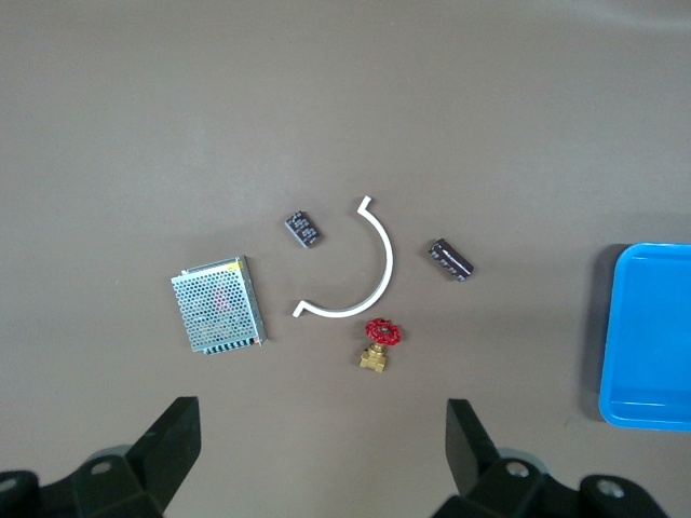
Input: Distance from camera to the spot at (478, 308) minus distance to the spot at (149, 474): what is it? Tell me briefly.
Output: Estimated 0.494 meters.
Input: Which one is deeper in the image, the spot at (468, 472) or the spot at (37, 322)? Answer in a sentence.
Output: I'd go with the spot at (37, 322).
Input: How far does the spot at (612, 335) lie from the point of view of this shot? Answer in a sentence.
Output: It's roughly 0.575 meters from the lens.
